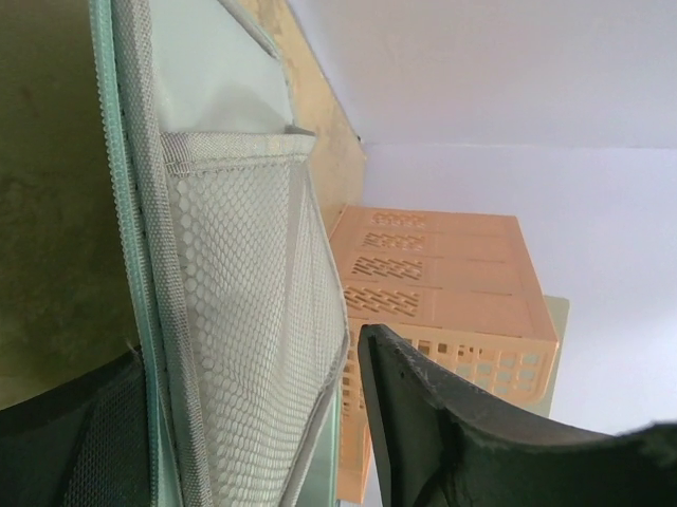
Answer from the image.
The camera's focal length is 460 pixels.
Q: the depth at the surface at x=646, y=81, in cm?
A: 62.5 cm
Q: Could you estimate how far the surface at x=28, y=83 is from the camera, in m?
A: 0.155 m
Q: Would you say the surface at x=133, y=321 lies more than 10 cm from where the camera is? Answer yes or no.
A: Yes
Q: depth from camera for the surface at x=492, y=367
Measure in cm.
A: 48.4 cm
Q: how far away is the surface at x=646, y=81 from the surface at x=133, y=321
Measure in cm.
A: 69.5 cm
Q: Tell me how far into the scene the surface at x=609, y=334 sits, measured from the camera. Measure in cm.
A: 91.0 cm
